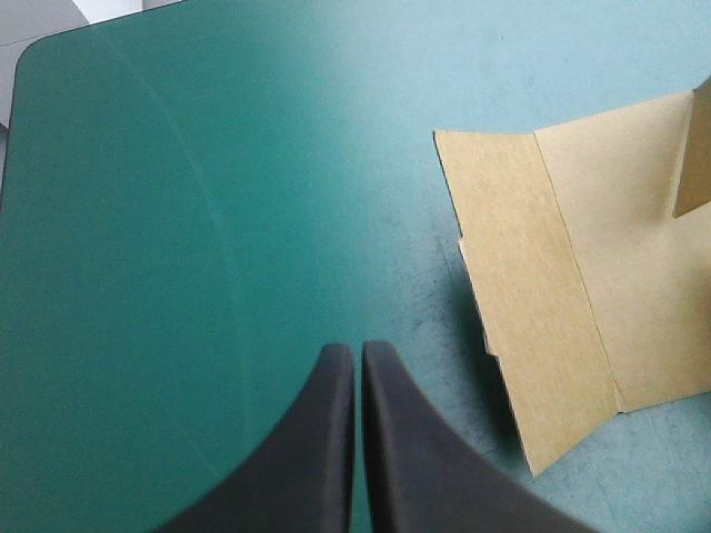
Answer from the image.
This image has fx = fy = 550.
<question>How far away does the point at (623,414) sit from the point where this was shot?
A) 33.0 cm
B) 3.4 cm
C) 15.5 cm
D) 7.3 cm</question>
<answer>A)</answer>
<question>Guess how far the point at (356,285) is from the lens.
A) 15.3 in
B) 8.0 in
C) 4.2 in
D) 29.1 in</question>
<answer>A)</answer>
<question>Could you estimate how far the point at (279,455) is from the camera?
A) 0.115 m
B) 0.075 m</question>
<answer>B)</answer>
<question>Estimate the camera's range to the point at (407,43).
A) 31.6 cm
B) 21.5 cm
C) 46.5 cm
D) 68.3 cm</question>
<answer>C)</answer>
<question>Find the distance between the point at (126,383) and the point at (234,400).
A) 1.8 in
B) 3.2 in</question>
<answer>B)</answer>
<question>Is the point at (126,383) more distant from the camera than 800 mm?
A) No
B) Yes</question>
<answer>A)</answer>
